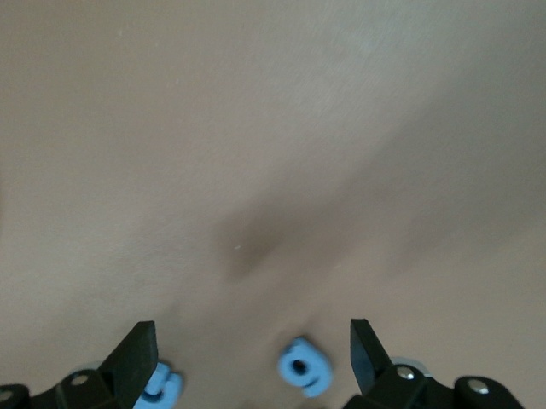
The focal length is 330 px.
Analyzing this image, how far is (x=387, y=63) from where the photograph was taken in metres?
0.186

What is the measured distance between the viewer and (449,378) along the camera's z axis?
20.6cm

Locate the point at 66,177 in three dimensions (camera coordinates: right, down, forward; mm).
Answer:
(-127, -17, 200)

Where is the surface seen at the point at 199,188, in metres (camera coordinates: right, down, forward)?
(-0.045, -0.010, 0.198)

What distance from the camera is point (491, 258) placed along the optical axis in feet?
0.645

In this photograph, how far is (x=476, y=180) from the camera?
0.191 metres

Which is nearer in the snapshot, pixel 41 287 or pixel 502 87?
pixel 502 87

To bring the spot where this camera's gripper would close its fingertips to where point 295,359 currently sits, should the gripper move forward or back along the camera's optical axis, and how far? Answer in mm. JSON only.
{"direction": "forward", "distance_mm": 37}

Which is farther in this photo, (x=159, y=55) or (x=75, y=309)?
(x=75, y=309)

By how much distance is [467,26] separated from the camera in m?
0.182

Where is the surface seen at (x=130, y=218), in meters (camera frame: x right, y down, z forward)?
(-0.088, 0.008, 0.201)

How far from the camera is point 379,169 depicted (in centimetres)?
19.3

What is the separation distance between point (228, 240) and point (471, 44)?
17.9 centimetres

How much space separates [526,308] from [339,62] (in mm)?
186

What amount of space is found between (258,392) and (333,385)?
0.048 m

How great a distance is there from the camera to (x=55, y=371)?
0.707 ft

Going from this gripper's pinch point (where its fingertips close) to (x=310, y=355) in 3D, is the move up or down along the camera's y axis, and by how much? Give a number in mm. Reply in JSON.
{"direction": "down", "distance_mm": 32}

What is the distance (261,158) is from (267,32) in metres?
0.071

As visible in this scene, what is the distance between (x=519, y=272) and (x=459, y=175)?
0.070 metres

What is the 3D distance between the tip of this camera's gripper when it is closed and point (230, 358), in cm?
6.2

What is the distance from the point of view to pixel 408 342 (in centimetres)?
20.5

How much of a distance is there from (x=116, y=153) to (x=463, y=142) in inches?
8.04

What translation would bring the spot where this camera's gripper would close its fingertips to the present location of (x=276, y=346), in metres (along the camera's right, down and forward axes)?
(0.012, 0.029, 0.044)

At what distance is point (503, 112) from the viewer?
187mm

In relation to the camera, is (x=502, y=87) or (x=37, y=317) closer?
(x=502, y=87)
